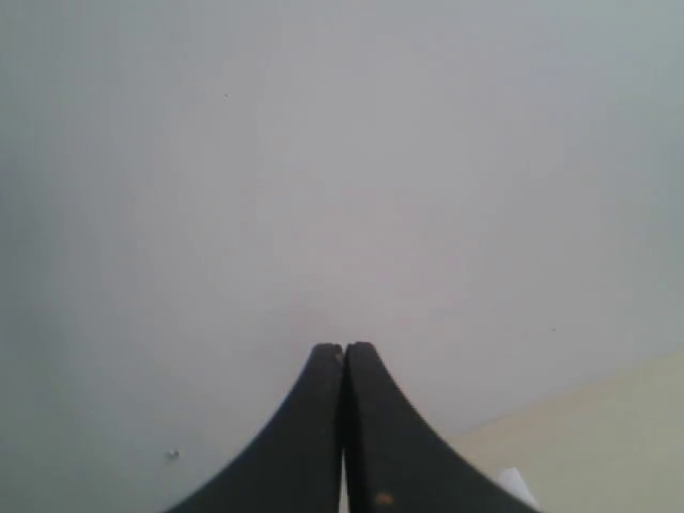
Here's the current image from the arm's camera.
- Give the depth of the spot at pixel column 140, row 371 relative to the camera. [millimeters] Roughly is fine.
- about 715 millimetres
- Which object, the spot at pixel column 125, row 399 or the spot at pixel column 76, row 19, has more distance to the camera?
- the spot at pixel column 125, row 399
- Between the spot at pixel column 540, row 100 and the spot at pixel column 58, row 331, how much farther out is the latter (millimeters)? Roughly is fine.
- about 144 millimetres
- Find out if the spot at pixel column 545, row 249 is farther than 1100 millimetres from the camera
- no
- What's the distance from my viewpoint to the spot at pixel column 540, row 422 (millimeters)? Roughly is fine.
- about 608 millimetres
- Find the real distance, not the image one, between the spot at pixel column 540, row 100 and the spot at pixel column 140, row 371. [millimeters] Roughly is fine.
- about 602 millimetres
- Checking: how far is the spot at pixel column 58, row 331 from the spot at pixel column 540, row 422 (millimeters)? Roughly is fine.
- about 621 millimetres
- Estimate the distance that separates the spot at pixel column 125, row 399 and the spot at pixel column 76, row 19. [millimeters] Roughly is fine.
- about 481 millimetres
